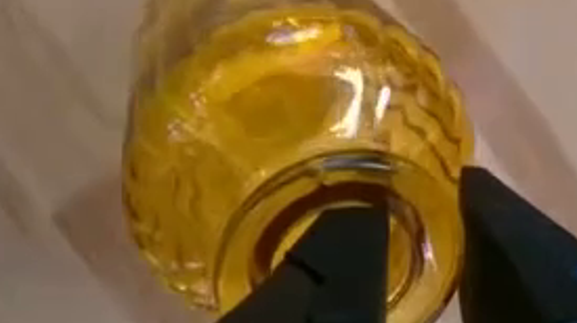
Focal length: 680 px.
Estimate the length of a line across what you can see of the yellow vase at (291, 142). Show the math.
Physical size: about 5.4 cm
Edge pixels: (129, 124), (465, 162)
Size in the image = sqrt((465 - 129)^2 + (162 - 124)^2) = 338 px
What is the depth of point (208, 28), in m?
0.113
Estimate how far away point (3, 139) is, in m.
0.210
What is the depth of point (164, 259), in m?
0.106
